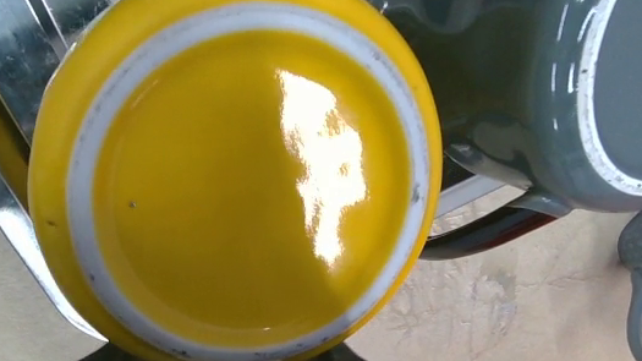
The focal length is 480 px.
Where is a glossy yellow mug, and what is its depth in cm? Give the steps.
Pixel: (235, 178)
Edge pixels: (34, 221), (435, 115)
Size in the image = √((435 - 34)² + (221 - 115)²) = 415 px
True size ≈ 7.7 cm
Depth = focal length × true size / size in the image = 480 × 7.7 / 415 = 8.9 cm
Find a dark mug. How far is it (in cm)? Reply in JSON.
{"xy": [523, 38], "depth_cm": 9.7}
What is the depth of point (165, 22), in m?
0.074
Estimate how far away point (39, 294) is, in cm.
17.7
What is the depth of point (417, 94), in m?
0.088
